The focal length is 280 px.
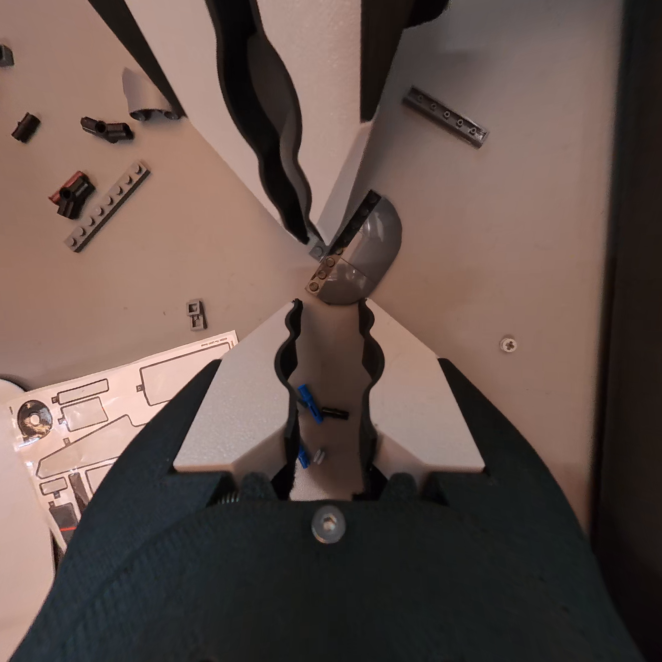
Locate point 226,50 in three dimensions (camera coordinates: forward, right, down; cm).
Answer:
(7.6, -2.8, -7.6)

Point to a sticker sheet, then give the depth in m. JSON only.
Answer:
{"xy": [107, 401], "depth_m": 0.166}

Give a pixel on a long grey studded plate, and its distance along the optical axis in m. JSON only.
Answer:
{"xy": [107, 208], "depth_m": 0.157}

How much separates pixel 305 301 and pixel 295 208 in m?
0.052

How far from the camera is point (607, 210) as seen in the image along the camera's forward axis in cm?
14.7

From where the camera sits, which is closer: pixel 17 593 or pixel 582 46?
pixel 582 46

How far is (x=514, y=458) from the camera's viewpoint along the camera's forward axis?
64 mm

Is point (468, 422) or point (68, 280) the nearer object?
point (468, 422)

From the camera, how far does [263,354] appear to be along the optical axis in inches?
3.74

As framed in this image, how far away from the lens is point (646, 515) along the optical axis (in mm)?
140

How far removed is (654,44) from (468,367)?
172 millimetres

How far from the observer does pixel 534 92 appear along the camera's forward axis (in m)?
0.145

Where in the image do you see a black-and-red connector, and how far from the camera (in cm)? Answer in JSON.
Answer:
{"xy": [71, 193], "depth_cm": 15.2}

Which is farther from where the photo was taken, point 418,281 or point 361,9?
point 418,281

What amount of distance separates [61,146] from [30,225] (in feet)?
0.161

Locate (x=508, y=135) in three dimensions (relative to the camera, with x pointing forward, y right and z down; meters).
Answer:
(0.147, 0.094, -0.103)

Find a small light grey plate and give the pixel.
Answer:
(318, 249)

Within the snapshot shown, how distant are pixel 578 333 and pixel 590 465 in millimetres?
76

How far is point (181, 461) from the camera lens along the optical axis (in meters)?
0.063

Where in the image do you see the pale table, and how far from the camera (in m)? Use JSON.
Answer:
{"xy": [466, 251], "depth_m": 0.153}

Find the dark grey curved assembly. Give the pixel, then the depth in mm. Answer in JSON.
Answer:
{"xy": [372, 251], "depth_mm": 154}

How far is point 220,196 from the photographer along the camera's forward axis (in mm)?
157

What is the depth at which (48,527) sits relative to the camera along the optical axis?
6.85 inches
